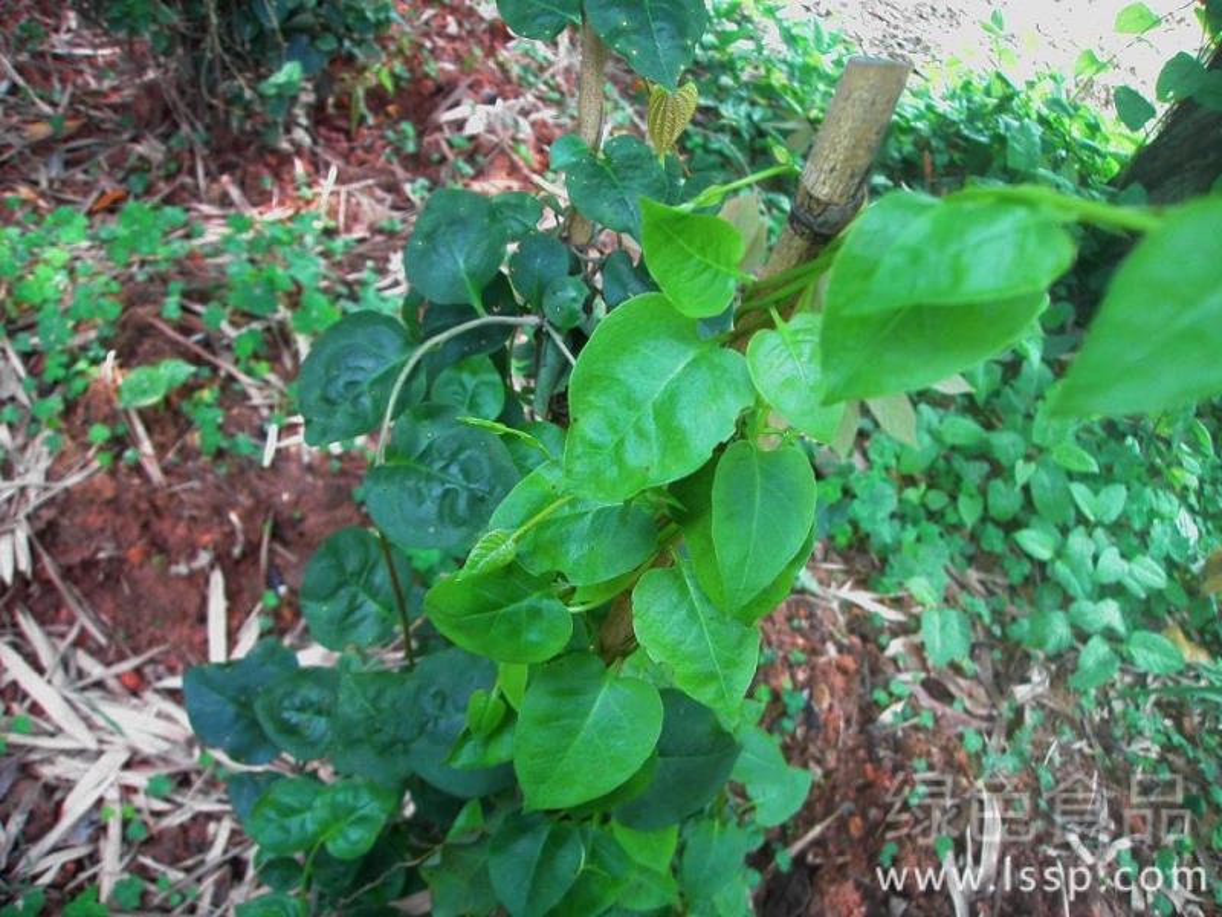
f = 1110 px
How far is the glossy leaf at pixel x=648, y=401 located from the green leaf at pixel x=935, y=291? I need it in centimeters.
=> 18.7 centimeters
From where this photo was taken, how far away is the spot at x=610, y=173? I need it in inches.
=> 28.8 inches
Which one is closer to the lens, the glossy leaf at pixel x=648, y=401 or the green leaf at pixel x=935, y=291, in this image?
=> the green leaf
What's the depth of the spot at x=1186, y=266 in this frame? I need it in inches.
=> 11.1 inches
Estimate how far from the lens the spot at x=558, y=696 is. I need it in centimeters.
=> 63.4 centimeters
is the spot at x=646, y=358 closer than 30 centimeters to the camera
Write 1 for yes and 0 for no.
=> 0
